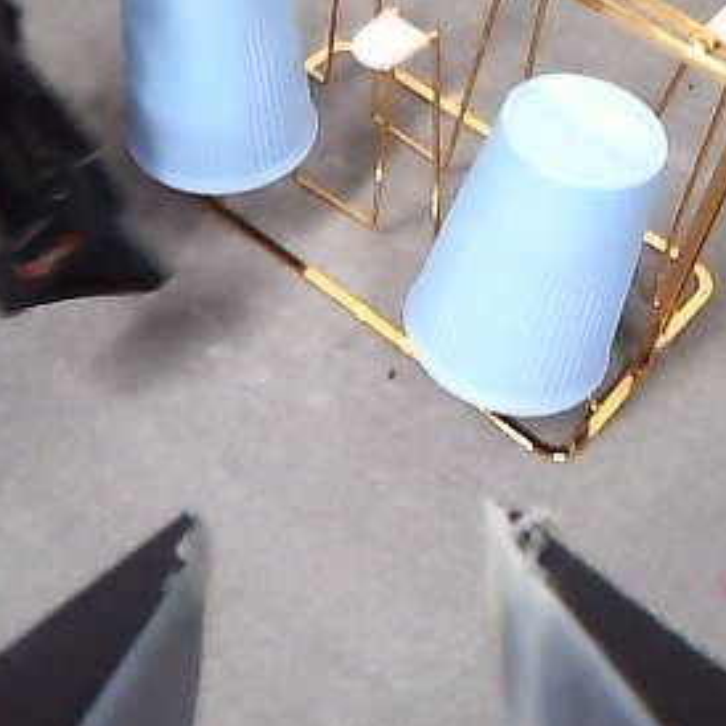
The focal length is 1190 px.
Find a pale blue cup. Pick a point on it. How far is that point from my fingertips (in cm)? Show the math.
Where the fingertips would meet: at (369, 541), depth: about 13.4 cm
Pale blue cup: at (223, 117), depth: about 46.8 cm
Ahead = object depth - fingertip depth = 46.8 - 13.4 = 33.4 cm
Right of the fingertips: about -5.8 cm
Down from the fingertips: about -10.2 cm
Distance = sqrt(ahead^2 + right^2 + down^2) = sqrt(33.4^2 + (-5.8)^2 + (-10.2)^2) = 35.4 cm
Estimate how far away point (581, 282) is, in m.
0.40
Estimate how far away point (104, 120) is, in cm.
57.0
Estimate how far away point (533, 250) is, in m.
0.40
